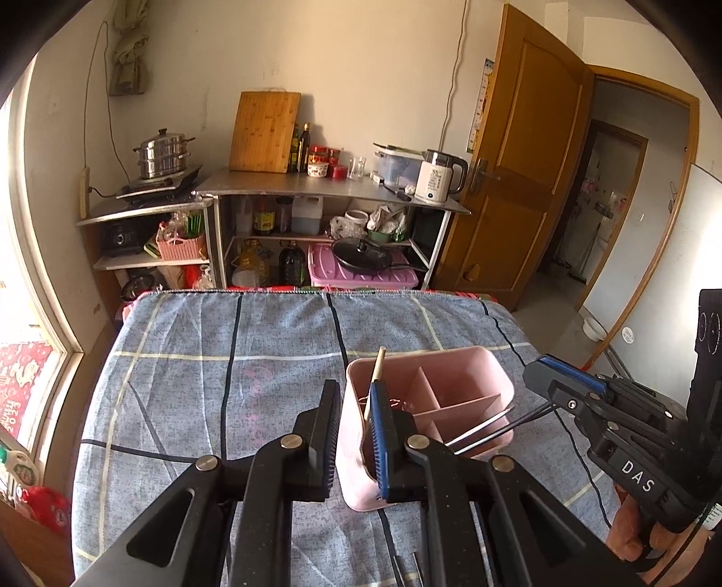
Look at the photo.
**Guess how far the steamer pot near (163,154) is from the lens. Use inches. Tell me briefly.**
Relative to the camera, the steamer pot near (163,154) sits at a depth of 32.0 inches.

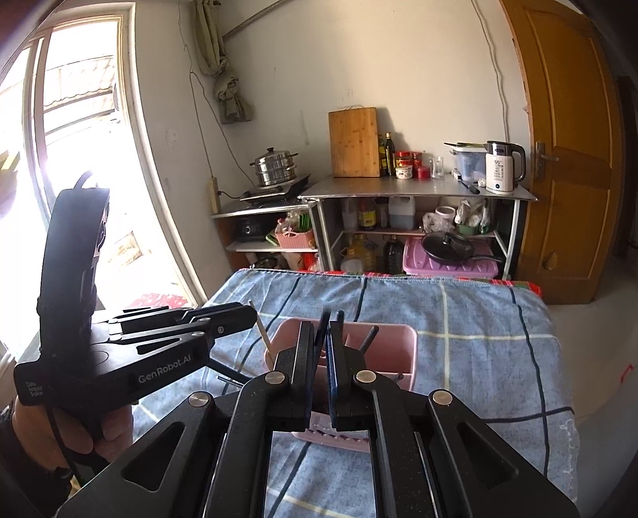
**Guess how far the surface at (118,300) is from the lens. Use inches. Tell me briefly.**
Relative to the camera, the surface at (118,300) sits at a depth of 87.0 inches.

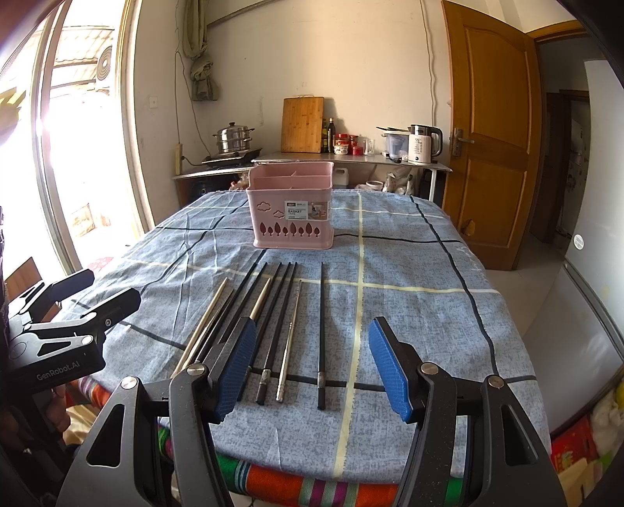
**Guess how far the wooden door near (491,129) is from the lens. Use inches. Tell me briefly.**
Relative to the camera, the wooden door near (491,129) sits at a depth of 39.8 inches.

